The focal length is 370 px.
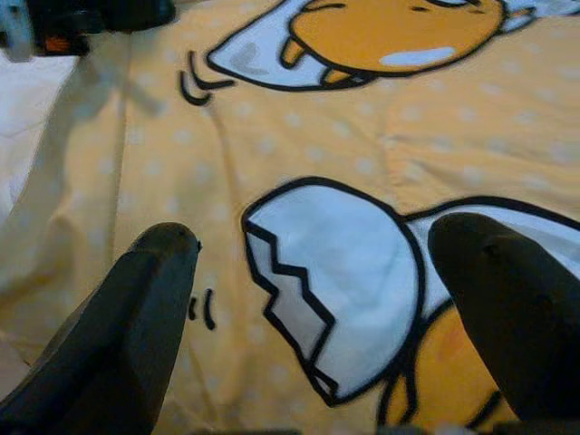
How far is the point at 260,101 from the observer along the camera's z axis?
10.16 inches

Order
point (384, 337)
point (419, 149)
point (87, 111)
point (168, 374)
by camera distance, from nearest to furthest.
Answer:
point (168, 374) < point (384, 337) < point (419, 149) < point (87, 111)

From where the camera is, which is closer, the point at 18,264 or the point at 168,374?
the point at 168,374

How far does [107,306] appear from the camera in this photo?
2.54 inches

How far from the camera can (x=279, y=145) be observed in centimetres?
23.5

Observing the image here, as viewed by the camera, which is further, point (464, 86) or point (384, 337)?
point (464, 86)

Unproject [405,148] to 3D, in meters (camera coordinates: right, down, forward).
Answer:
(0.071, -0.041, 0.226)

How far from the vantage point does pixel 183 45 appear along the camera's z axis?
288 mm

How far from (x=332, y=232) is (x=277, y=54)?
0.515 ft

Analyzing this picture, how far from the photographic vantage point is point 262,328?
201mm

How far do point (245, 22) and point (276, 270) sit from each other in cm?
21.6

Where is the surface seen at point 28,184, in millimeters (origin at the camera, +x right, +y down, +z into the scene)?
(-188, -22, 263)

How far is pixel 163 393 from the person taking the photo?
2.99 inches

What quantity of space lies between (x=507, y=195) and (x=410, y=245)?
0.198 feet

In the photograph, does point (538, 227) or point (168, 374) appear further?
point (538, 227)

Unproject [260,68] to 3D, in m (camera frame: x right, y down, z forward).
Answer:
(-0.022, -0.111, 0.276)

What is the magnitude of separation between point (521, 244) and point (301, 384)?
0.488 feet

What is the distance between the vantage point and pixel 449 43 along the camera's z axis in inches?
10.69

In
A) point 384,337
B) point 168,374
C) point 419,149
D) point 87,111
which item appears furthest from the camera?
point 87,111

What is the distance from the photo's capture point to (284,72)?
10.73 inches

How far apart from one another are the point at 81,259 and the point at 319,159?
0.167 m

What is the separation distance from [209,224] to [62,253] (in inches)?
4.21

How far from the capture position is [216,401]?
212 mm
